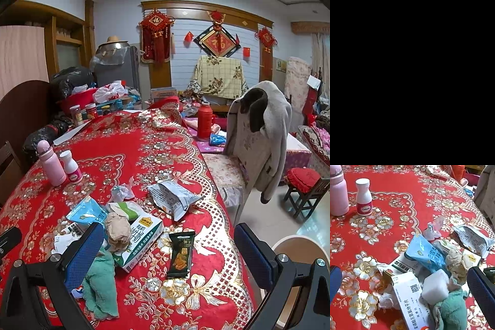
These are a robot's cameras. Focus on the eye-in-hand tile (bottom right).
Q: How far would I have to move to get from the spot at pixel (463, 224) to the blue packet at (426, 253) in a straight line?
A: approx. 25.3 cm
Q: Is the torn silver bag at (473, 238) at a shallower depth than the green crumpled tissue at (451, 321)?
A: no
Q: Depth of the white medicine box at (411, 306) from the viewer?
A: approx. 23.2 cm
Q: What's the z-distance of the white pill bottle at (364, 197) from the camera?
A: approx. 39.1 cm
